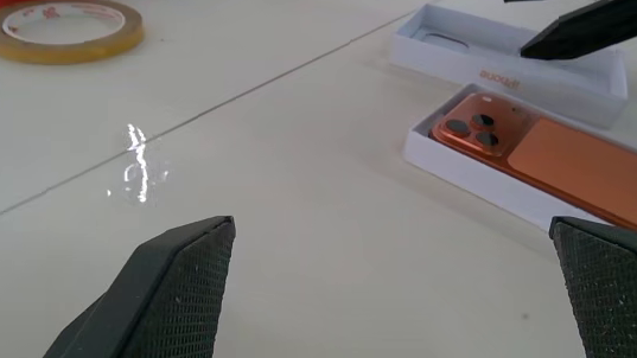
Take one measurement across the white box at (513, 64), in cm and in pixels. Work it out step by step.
Actual size ≈ 17.9 cm
Opposite edges: (395, 35), (626, 93)
Apparent size = √((626 − 395)² + (93 − 35)²) = 238 px
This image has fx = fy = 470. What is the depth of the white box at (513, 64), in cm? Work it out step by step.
Distance = focal length × actual size ÷ apparent size = 470 × 17.9 ÷ 238 = 35.3 cm
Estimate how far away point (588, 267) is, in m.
0.087
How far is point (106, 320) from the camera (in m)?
0.061
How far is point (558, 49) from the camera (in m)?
0.301
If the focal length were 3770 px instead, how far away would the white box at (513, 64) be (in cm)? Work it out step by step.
Distance = focal length × actual size ÷ apparent size = 3770 × 17.9 ÷ 238 = 283.5 cm
